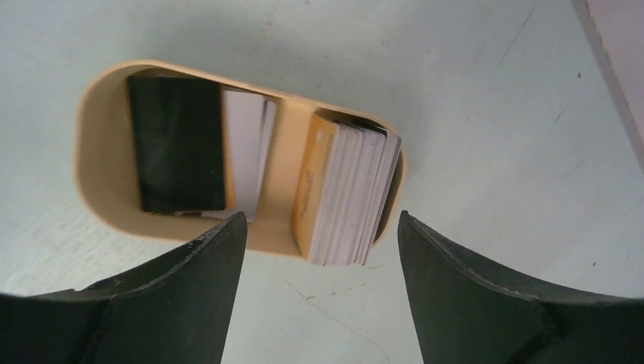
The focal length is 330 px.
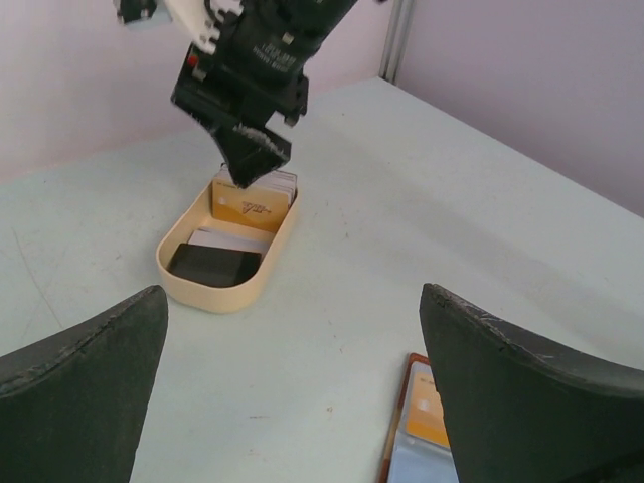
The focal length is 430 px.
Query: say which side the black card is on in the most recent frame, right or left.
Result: Left
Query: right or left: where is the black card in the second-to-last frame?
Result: Left
